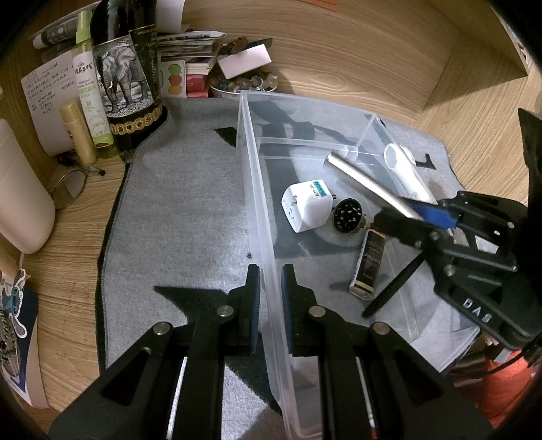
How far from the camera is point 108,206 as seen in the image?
0.18 m

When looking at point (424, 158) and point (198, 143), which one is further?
point (424, 158)

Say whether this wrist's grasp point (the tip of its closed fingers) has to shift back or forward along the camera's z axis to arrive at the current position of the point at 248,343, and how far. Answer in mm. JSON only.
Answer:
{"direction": "back", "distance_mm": 67}

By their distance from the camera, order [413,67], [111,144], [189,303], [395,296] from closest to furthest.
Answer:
[189,303], [395,296], [111,144], [413,67]

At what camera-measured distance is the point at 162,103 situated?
0.21 meters

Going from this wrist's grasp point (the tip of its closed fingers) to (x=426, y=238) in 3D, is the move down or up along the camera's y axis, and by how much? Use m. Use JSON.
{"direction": "up", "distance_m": 0.023}

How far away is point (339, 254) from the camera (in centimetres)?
18.3

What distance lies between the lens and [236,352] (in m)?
0.06

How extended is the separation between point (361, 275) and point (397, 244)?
0.08m

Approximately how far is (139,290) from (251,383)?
0.11 m

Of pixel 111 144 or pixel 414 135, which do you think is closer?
pixel 111 144

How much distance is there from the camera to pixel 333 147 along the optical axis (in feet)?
0.82

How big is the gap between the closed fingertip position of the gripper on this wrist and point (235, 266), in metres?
0.04

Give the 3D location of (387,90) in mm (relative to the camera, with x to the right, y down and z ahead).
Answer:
(266, -294, 355)

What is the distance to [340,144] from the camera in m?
0.25

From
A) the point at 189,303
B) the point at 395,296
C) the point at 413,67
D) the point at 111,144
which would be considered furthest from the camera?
the point at 413,67

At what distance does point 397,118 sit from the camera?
420 millimetres

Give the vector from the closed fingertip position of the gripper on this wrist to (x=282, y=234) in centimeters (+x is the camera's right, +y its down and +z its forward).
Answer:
(1.0, -2.1, 5.4)

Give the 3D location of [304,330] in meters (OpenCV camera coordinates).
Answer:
(0.012, 0.042, 0.069)

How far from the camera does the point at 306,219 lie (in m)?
0.16

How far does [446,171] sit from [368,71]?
276 millimetres

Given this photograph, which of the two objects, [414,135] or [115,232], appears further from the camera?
[414,135]

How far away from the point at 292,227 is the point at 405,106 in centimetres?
48.0

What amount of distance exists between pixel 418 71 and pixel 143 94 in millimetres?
541

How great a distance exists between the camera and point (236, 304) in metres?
0.08

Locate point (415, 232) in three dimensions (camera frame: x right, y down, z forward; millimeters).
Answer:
(91, 8, 108)

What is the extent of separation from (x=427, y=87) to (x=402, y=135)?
0.19 meters
